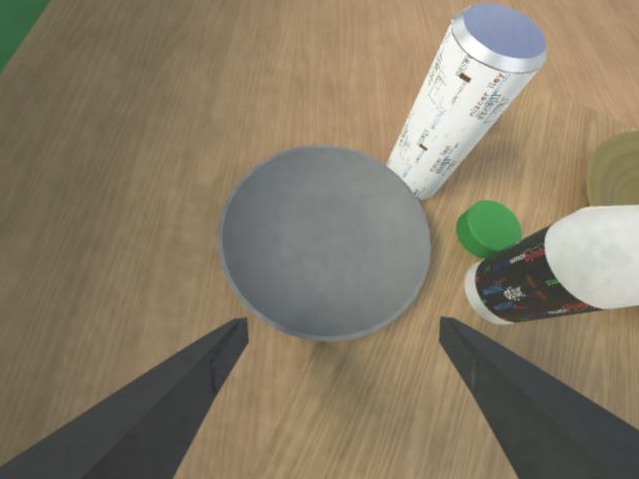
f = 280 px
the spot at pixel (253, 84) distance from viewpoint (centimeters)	29
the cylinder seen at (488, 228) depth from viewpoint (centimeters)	22
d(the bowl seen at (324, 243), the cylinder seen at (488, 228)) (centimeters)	14
